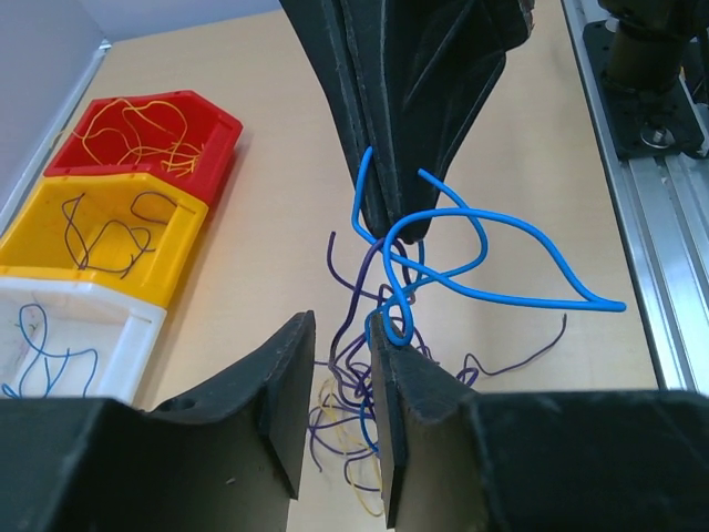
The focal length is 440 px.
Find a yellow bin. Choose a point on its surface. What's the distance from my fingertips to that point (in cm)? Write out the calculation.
Where the fingertips would meet: at (340, 319), depth ≈ 14.9 cm
Yellow bin: at (119, 232), depth ≈ 49.5 cm
Ahead = object depth - fingertip depth = 49.5 - 14.9 = 34.6 cm
Right of the fingertips ≈ -26.8 cm
Down from the fingertips ≈ -6.3 cm
Straight-line distance = √(ahead² + right² + down²) = √(34.6² + (-26.8)² + (-6.3)²) = 44.2 cm
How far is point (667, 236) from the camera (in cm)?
35.5
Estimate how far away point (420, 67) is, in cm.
13.0
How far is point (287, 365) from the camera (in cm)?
9.6
